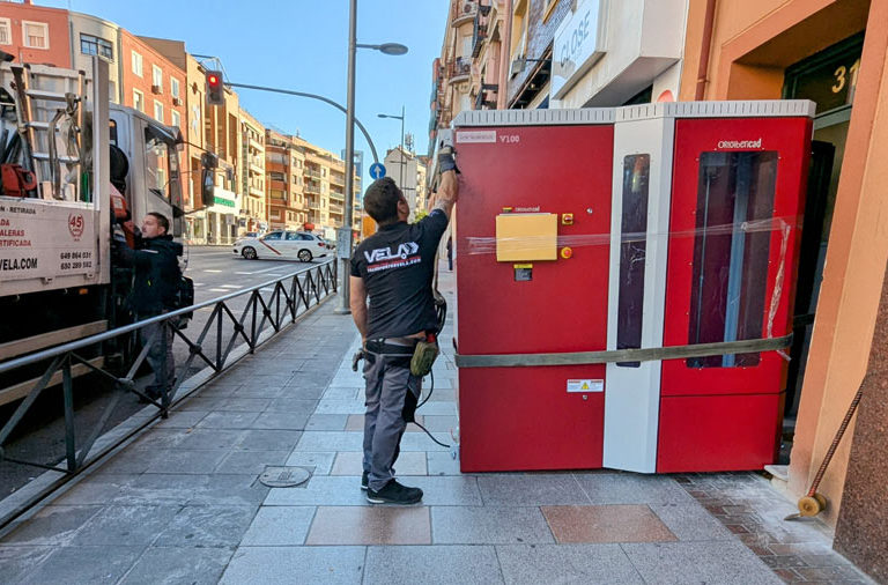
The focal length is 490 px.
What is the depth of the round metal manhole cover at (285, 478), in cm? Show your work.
Opposite edges: (258, 476), (311, 476)
True size ≈ 35.8 cm
Size in pixels = 311 - 258 = 53 px
Distance from the camera = focal length * true size / size in pixels = 490 * 35.8 / 53 = 331.0 cm
